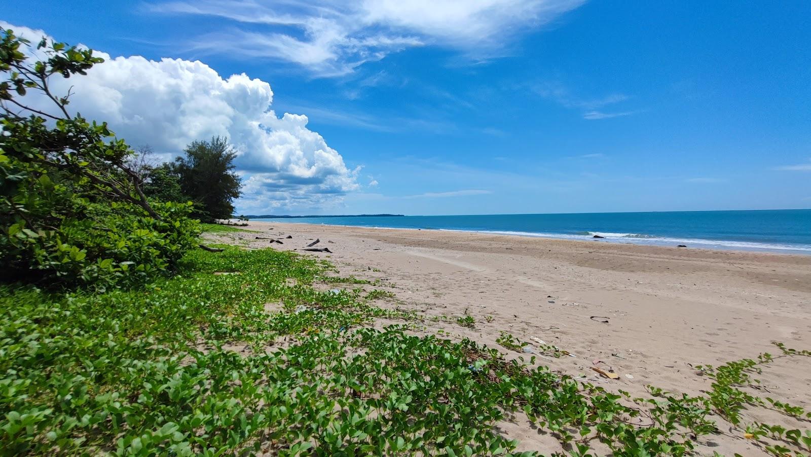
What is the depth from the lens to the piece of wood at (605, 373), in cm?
462.9
